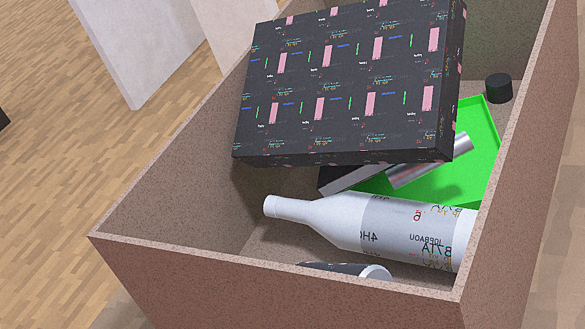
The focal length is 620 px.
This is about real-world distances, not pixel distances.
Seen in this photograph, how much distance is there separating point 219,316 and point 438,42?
1.255 ft

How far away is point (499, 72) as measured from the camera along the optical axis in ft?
3.17

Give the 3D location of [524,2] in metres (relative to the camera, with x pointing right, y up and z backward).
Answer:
(0.338, 0.236, -0.898)

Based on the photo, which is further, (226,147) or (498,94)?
(498,94)

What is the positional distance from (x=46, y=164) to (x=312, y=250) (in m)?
2.20

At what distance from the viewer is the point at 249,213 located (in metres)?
0.90

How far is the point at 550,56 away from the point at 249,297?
0.44 meters

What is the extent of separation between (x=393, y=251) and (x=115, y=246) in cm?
31.7

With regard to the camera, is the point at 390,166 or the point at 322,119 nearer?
the point at 322,119

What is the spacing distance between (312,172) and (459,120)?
242mm

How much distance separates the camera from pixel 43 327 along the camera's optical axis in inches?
75.91

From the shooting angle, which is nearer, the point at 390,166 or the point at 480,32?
the point at 390,166

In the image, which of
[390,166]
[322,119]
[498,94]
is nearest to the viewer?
[322,119]

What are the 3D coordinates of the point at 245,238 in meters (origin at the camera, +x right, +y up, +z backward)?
(-0.068, -0.108, -0.896)

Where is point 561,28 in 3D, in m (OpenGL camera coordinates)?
(0.335, 0.170, -0.769)

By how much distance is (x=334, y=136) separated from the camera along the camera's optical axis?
72.8cm

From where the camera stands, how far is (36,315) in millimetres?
1981

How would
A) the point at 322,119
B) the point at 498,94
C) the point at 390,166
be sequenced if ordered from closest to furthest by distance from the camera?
the point at 322,119 < the point at 390,166 < the point at 498,94

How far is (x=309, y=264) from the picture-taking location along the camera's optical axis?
0.68 meters

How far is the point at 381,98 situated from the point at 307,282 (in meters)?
0.27

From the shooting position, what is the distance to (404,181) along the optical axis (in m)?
0.77

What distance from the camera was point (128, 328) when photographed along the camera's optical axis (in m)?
0.84

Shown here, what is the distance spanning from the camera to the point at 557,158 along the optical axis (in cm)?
81.3
